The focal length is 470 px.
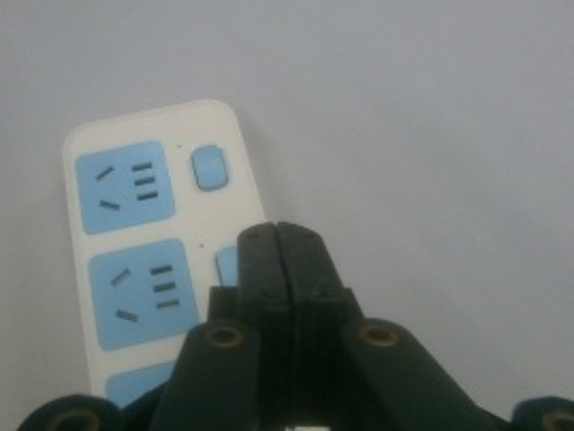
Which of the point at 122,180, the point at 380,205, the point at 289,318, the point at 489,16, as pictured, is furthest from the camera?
the point at 489,16

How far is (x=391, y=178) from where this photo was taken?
21.6 cm

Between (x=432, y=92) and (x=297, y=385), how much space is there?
7.55 inches

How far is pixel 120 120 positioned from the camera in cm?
18.0

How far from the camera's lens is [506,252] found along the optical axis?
0.208m

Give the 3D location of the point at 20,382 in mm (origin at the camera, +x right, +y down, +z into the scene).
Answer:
(-103, 65, 166)

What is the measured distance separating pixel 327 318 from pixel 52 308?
0.144m

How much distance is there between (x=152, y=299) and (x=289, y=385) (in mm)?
89

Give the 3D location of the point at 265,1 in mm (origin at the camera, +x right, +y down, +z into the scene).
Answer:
(-12, -112, 246)

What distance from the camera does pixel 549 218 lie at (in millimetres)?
217

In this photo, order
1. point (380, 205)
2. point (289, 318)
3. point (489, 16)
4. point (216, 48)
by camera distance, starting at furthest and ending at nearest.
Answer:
point (489, 16), point (216, 48), point (380, 205), point (289, 318)

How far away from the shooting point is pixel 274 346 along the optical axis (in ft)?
0.252

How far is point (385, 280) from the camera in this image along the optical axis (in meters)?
0.198

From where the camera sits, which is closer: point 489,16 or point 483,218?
point 483,218

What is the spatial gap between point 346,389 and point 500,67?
0.224m

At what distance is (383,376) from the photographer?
63 mm

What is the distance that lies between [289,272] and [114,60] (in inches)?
7.25

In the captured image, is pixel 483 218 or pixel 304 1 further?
pixel 304 1

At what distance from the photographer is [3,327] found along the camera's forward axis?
17.2cm

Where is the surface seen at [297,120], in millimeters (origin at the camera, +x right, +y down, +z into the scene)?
(4, -44, 222)

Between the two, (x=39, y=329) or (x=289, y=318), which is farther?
(x=39, y=329)

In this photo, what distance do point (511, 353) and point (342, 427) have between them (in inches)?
5.78

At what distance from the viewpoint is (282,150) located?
0.705 ft
